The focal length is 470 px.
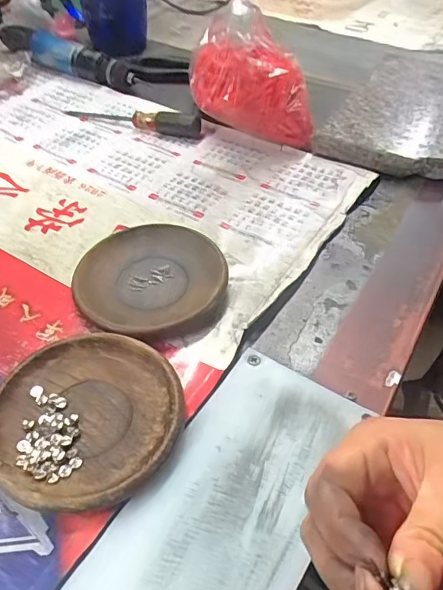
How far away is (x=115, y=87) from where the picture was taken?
1.947 feet

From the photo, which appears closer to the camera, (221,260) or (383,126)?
(221,260)

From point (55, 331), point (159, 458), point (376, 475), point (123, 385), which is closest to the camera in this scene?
point (376, 475)

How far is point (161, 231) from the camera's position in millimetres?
394

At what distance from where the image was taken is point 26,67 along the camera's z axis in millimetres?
617

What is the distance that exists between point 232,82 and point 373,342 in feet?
0.98

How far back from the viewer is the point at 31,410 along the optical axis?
289 mm

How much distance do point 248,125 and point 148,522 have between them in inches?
15.27

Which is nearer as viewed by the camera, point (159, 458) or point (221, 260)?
point (159, 458)

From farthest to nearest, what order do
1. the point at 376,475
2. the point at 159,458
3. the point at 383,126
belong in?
the point at 383,126 > the point at 159,458 > the point at 376,475

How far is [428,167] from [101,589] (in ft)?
1.40

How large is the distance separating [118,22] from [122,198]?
1.146ft

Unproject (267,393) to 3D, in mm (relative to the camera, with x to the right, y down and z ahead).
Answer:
(28, 61, 293)

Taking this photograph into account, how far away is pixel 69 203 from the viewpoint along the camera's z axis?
444 mm

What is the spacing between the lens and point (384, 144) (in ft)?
1.50

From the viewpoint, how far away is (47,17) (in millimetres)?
665

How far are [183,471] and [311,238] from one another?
22.4cm

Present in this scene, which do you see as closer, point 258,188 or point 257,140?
point 258,188

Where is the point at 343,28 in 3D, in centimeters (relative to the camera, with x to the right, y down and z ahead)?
(20.0, -43.7, 77.3)

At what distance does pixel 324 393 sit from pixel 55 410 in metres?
0.17

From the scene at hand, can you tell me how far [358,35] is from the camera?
2.446 feet

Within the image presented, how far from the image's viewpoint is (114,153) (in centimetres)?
49.6

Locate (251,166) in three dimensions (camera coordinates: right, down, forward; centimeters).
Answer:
(3.0, -13.1, 47.9)
